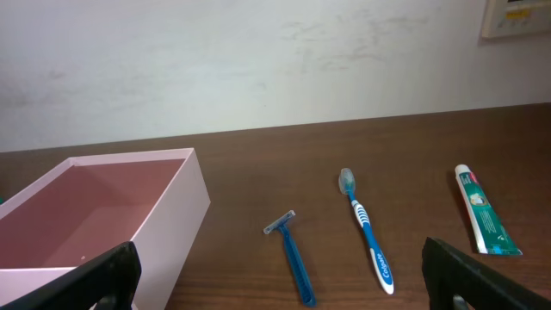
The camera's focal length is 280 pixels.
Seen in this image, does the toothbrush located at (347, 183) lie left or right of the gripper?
right

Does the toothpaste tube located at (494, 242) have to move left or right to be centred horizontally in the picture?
left

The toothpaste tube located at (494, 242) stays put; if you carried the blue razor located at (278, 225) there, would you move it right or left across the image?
right

